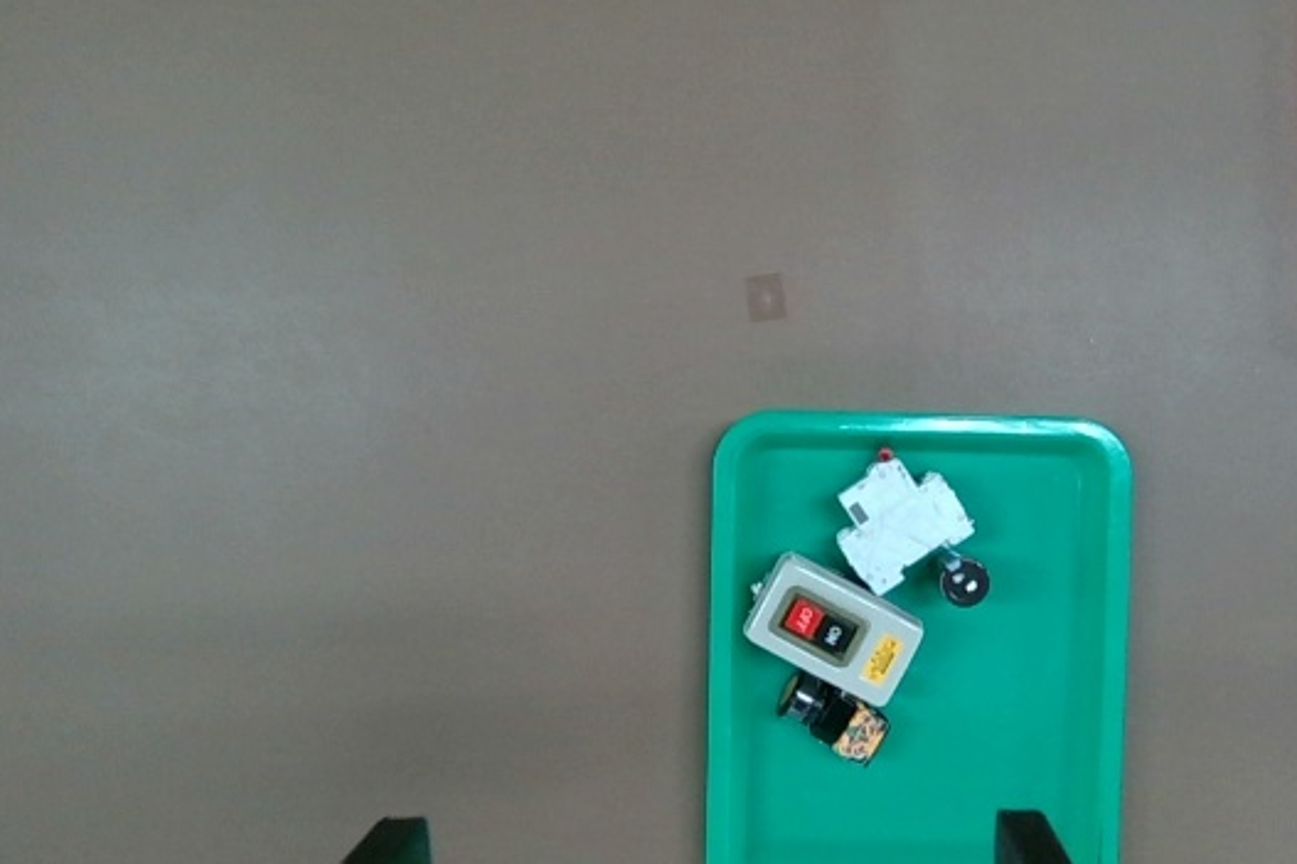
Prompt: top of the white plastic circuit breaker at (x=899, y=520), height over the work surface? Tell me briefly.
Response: It reaches 3.2 cm.

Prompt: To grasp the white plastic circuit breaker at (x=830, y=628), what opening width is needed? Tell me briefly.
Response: roughly 5.8 cm

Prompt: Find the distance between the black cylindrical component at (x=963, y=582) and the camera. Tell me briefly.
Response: I'd say 57.2 cm.

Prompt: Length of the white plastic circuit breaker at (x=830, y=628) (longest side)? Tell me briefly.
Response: I'd guess 10.1 cm.

